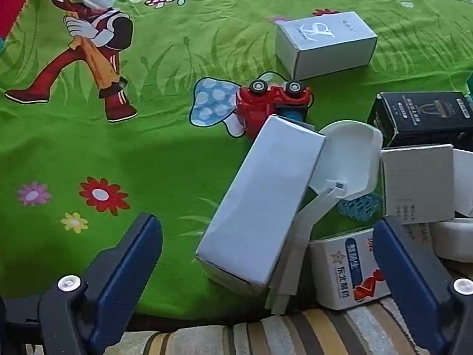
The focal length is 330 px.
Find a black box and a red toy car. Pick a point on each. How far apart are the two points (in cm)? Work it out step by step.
Black box: at (424, 118), depth ≈ 22.0 cm
Red toy car: at (271, 102), depth ≈ 23.0 cm
Difference across the image ≈ 11.3 cm
Depth difference = 23.0 - 22.0 = 1.0 cm
Straight-line distance = √(difference across the image² + depth difference²) = √(11.3² + 1.0²) = 11.3 cm
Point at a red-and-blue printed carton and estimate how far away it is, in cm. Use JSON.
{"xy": [349, 271], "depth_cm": 15.7}
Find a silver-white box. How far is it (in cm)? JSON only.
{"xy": [324, 43], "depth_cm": 26.2}
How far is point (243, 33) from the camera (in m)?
0.319
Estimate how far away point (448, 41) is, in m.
0.341
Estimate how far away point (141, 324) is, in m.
0.166
